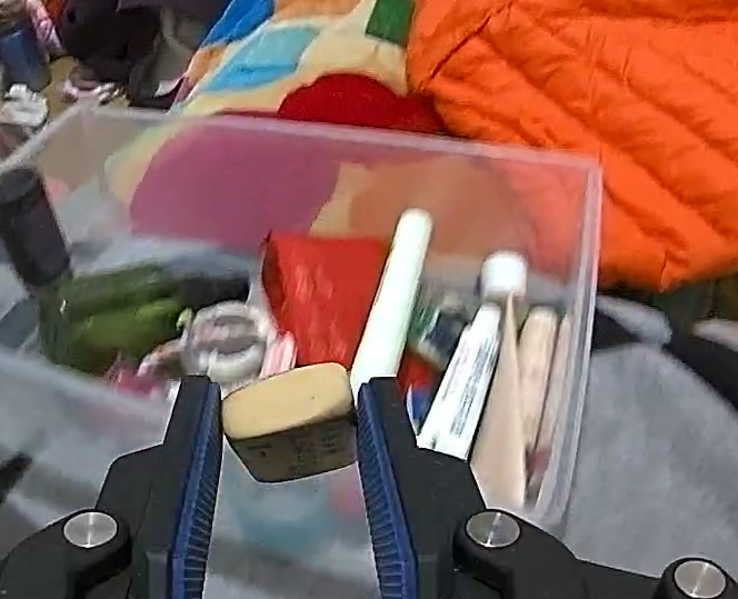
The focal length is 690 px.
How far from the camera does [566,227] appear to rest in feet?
0.911

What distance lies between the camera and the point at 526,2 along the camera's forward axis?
0.532 meters

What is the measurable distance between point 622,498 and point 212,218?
0.230 meters

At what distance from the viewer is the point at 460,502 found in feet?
0.299

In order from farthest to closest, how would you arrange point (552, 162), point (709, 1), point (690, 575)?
1. point (709, 1)
2. point (552, 162)
3. point (690, 575)

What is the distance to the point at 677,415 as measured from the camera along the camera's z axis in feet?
0.793

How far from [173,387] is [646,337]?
0.625 ft

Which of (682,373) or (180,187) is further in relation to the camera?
(180,187)

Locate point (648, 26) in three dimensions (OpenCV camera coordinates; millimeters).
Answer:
(241, -220, 509)

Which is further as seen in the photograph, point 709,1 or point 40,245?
point 709,1

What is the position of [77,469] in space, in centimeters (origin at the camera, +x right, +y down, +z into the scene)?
(-10.6, 6.6, 23.4)

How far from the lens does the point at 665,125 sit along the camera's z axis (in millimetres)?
452

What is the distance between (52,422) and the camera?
20.8cm

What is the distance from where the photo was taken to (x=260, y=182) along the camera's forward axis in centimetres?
31.2

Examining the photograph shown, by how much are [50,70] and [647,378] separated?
1.196 metres

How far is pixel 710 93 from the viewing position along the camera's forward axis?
1.454 ft

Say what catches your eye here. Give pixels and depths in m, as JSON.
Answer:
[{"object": "tan block", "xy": [290, 422], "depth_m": 0.123}]

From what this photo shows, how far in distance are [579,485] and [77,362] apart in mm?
191
